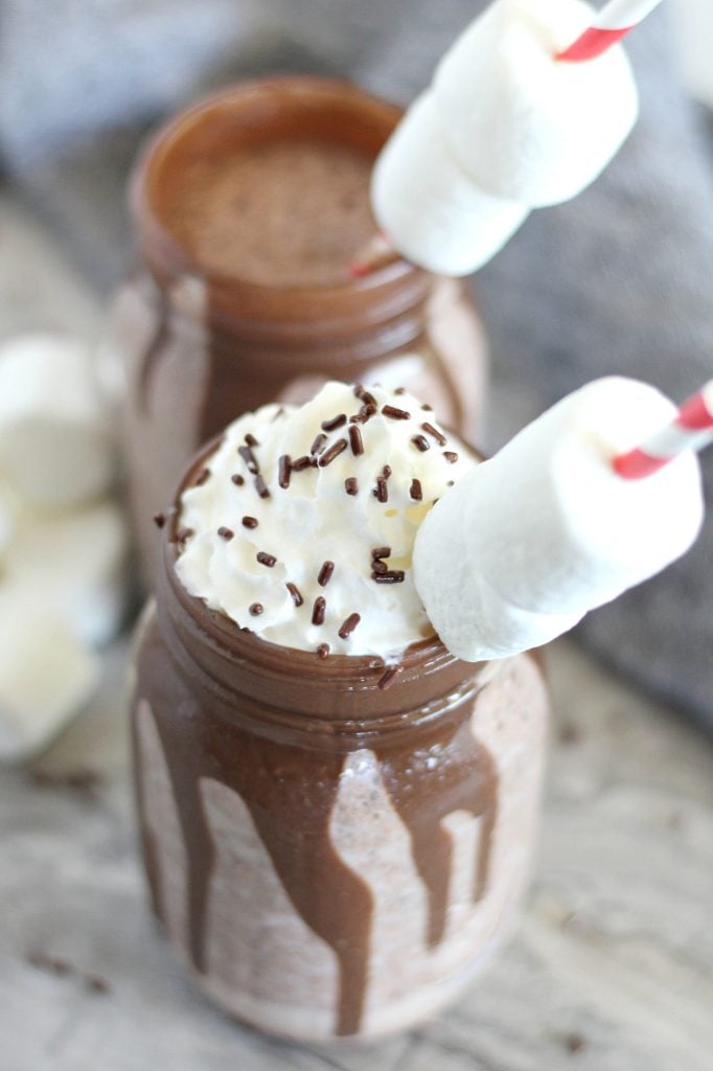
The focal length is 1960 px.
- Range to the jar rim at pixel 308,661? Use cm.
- 36.2 centimeters
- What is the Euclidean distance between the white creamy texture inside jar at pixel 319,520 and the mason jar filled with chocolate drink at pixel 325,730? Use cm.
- 4.0 centimeters
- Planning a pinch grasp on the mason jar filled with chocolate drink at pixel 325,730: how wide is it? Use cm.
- 8.1 centimeters
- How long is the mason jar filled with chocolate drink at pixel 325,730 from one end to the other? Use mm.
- 124 millimeters
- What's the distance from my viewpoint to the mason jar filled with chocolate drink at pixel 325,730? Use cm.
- 37.2 centimeters
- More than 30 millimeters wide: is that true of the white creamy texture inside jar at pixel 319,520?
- Yep
